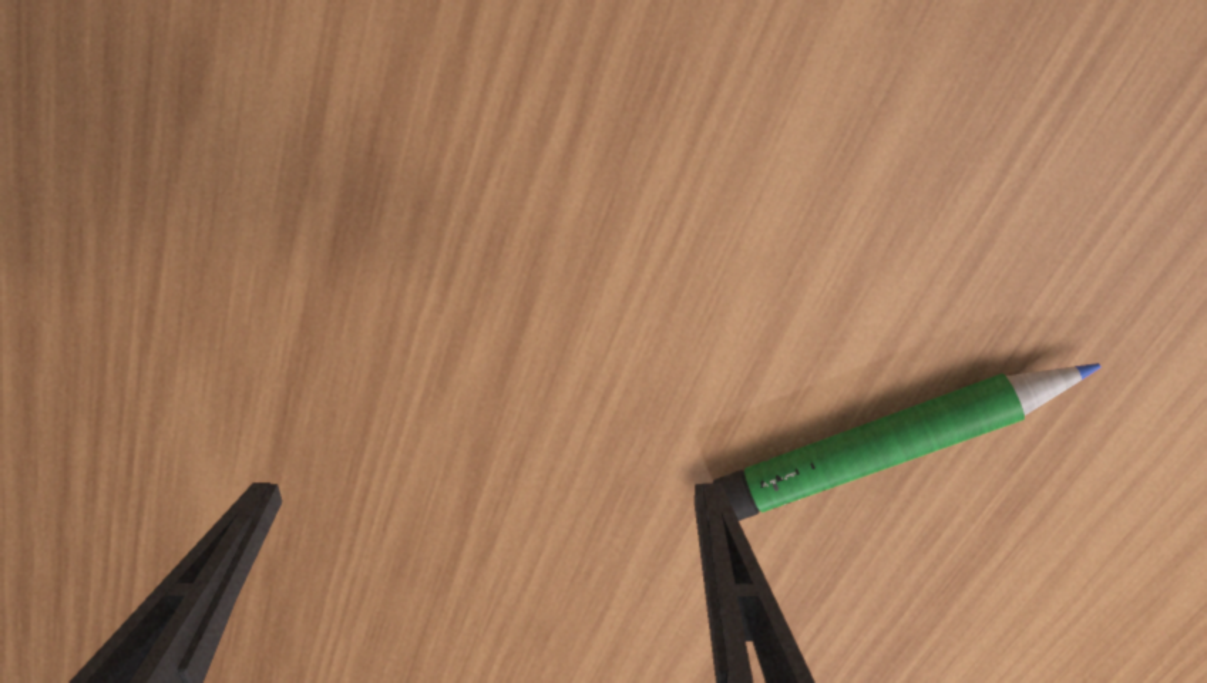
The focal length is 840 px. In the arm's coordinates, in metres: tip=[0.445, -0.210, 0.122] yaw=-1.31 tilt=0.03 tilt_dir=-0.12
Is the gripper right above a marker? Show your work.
Marker: at (895, 438)
Spot straight below the gripper: (515, 327)
Error right in the image ≈ 0.089 m
Error up in the image ≈ -0.026 m
Image right, in the arm's axes = (cos(yaw), sin(yaw)) = (cos(-1.31), sin(-1.31)) = (0.258, -0.966)
Image up, in the arm's axes = (-sin(yaw), cos(yaw)) = (0.966, 0.258)
Move = error right × image right + error up × image up = 0.089 × (0.258, -0.966) + (-0.026) × (0.966, 0.258) = (-0.002, -0.093) m
Goal = tip + move = (0.445, -0.210) + (-0.002, -0.093) = (0.443, -0.303) m
Distance to move = √((-0.002)² + (-0.093)²) = 0.093 m
Lined up (within 0.02 m)? 0.093 ≥ 0.02, so no
